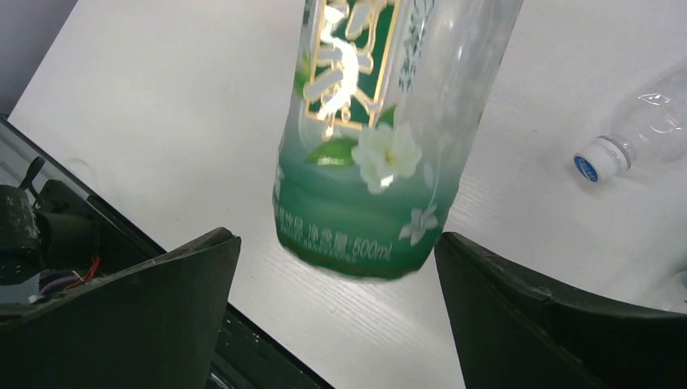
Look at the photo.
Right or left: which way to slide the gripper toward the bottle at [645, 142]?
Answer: right
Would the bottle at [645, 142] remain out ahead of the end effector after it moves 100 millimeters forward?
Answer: yes
